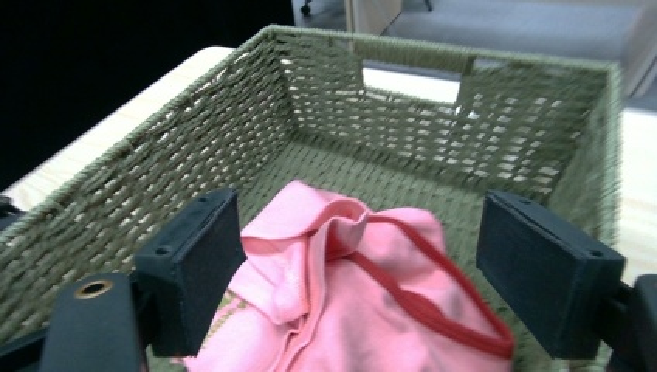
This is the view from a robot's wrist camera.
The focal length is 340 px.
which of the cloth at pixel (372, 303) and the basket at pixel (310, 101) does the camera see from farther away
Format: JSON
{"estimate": "basket"}

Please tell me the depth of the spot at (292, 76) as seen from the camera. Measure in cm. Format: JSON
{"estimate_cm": 32}

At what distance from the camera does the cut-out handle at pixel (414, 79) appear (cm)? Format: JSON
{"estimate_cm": 42}

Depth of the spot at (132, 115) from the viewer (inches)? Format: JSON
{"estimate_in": 18}

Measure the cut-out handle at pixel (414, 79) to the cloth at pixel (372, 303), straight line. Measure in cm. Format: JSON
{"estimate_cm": 32}

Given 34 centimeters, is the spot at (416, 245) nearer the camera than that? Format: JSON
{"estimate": true}

